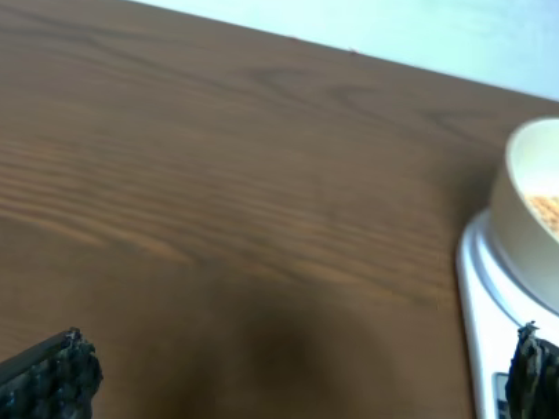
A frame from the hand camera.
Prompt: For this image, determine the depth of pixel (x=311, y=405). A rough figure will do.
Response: around 10 inches

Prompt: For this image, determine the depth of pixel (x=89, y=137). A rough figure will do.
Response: around 15 inches

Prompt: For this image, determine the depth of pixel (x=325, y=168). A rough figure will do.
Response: around 16 inches

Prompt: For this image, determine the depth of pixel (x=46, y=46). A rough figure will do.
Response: around 18 inches

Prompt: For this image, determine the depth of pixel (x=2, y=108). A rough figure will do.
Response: around 16 inches

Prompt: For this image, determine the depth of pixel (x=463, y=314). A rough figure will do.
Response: around 13 inches

